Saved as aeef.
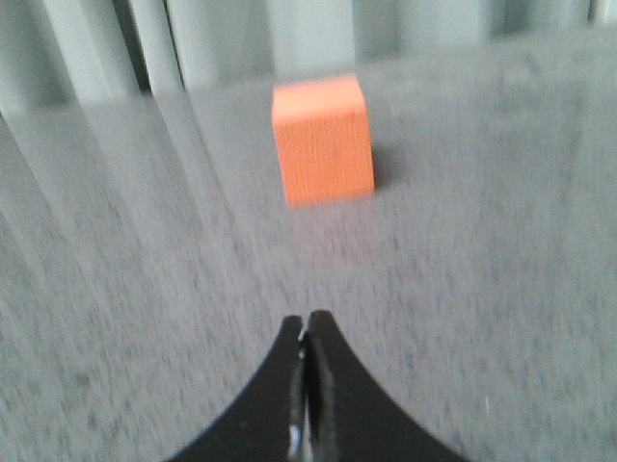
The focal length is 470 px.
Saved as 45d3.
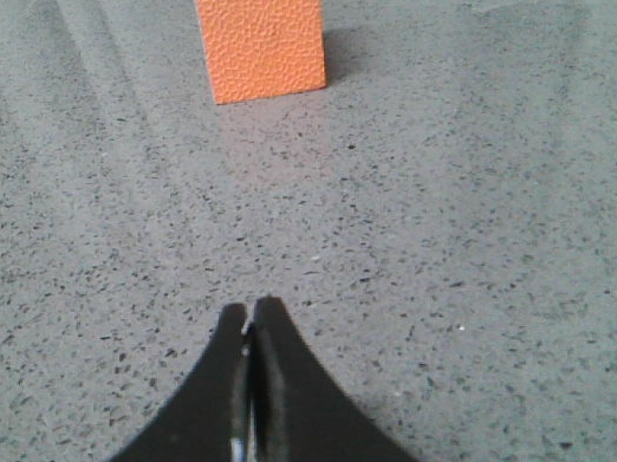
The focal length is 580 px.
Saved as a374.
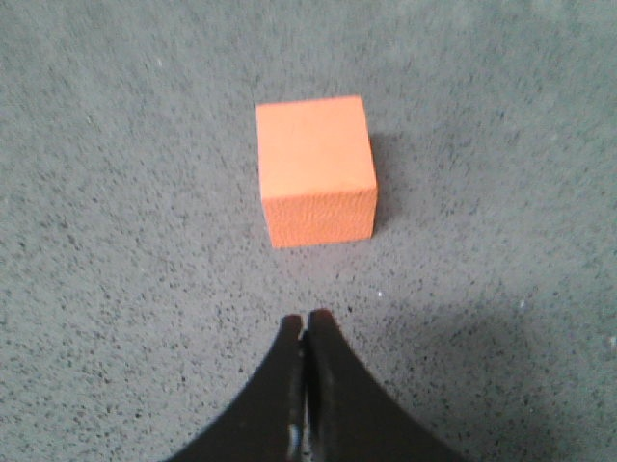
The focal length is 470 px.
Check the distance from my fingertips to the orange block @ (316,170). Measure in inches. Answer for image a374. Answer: 5 inches.
